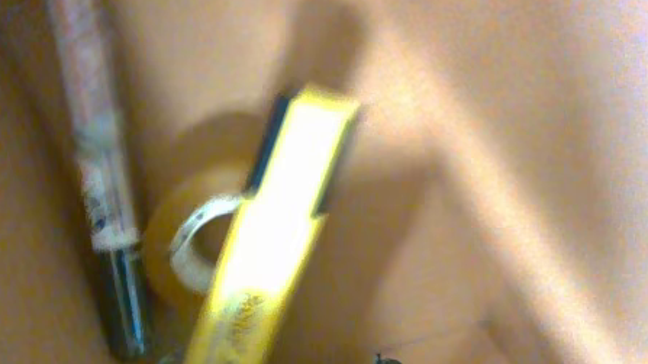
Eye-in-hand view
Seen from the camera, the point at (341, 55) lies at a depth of 6.4 in.
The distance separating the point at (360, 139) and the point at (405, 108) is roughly 0.7 in.
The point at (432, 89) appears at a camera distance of 6.6 in.
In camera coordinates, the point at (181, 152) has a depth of 6.5 in.
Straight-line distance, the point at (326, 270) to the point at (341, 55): 3.1 in.
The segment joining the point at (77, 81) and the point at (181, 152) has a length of 1.6 in.
